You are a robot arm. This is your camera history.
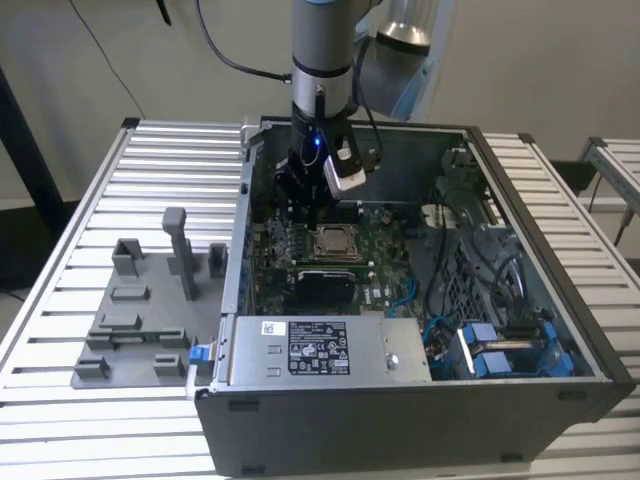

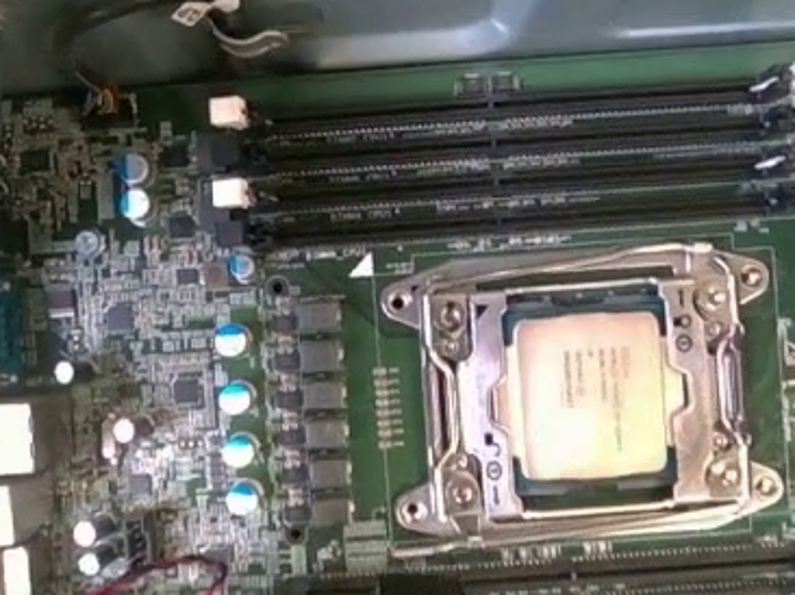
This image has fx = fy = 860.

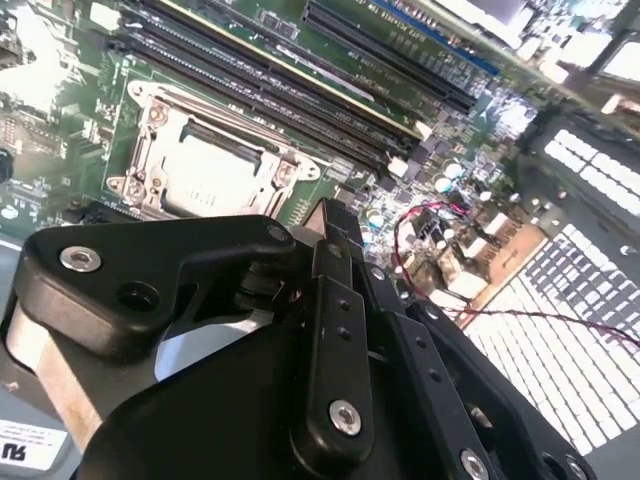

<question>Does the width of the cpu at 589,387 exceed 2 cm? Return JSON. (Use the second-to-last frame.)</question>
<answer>{"result": true}</answer>
